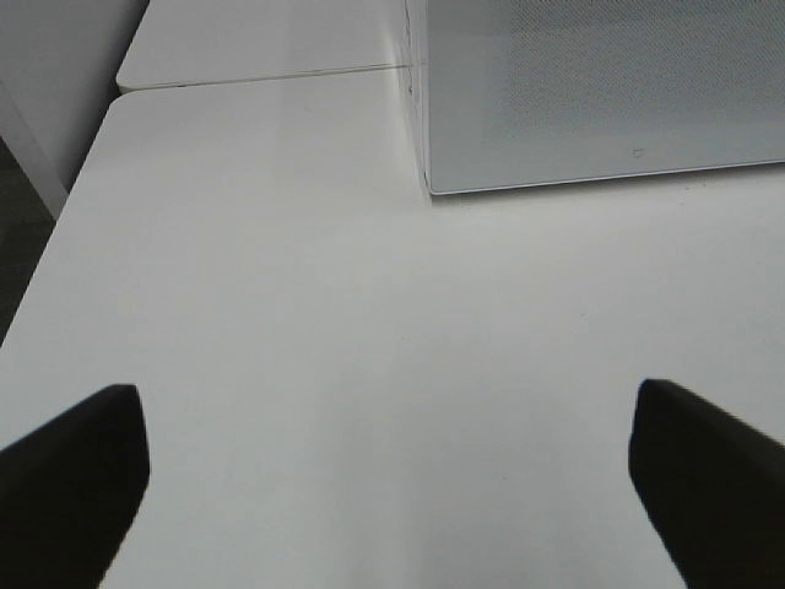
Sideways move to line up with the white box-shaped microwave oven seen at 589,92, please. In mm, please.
Right: 147 mm

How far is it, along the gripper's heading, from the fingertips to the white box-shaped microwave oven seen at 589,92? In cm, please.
Roughly 34.6 cm

